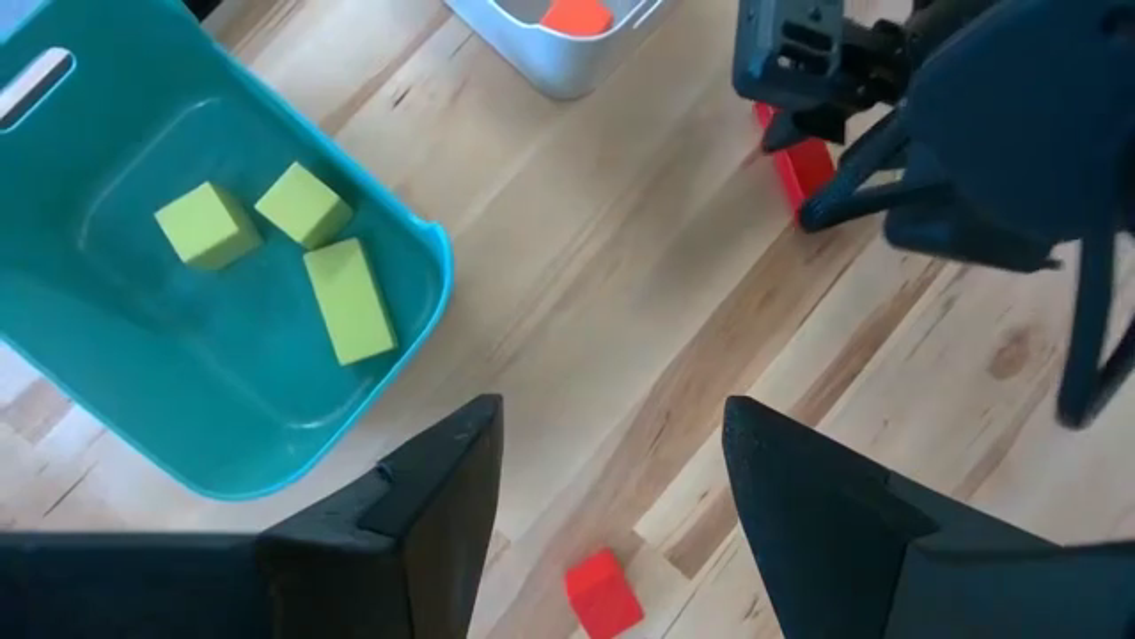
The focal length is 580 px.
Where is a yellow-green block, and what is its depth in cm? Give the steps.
Pixel: (348, 295)
Endpoints: (331, 244), (368, 356)
Apparent span = sqrt((368 - 331)**2 + (356 - 244)**2) = 118 px
True span ~ 6.0 cm
Distance from the camera = focal length * true span / apparent span = 580 * 6.0 / 118 = 29.5 cm
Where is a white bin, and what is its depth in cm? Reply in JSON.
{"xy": [564, 63], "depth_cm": 27.3}
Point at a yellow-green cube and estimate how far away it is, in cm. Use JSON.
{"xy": [203, 220], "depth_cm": 27.3}
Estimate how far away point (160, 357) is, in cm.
28.5
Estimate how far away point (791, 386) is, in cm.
32.4
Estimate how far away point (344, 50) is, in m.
0.314
